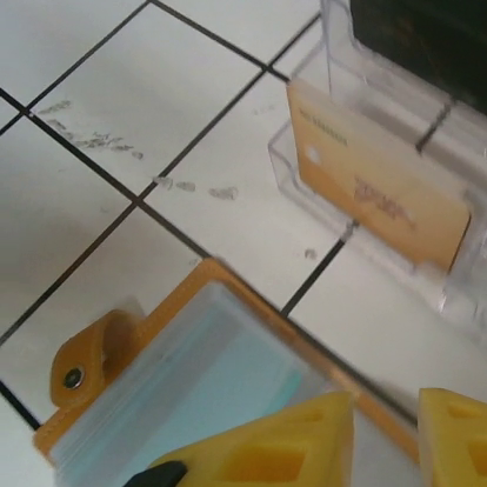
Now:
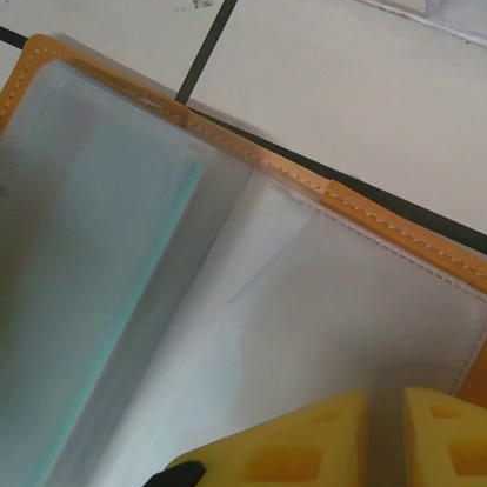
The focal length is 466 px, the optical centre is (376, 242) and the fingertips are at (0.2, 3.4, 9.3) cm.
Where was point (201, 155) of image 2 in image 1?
[300, 368]
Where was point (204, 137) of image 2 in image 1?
[303, 355]
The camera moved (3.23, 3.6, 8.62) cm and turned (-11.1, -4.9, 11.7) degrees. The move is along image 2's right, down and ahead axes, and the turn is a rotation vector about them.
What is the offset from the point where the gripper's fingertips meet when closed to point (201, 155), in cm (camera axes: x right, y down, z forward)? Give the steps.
Match in image 1: (300, 368)
Lens distortion: small
With the camera's turn undone = (300, 368) rotated by (11.1, 4.9, -11.7) degrees = (359, 283)
Disparity in x = 359 - 201 = 158 px
Pixels from centre = 359 - 376 = -17 px
Depth = (focal length * move right - pixels from centre * move ahead) / disparity = (466 * 3.23 - (-17) * 8.62) / 158 = (1505.18 - (-146.54)) / 158 = 1651.72 / 158 = 10.5 cm
Right of the camera = (x - centre x) * depth / focal length = (201 - 376) * 10.5 / 466 = -3.9 cm
Down from the camera = (y - centre y) * depth / focal length = (155 - 242) * 10.5 / 466 = -2.0 cm
From the fingertips = (right, down, depth) - fingertips = (-3.9, -2.0, 10.5) - (0.2, 3.4, 9.3) = (-4.1, -5.4, 1.2) cm
Between the fingers? no
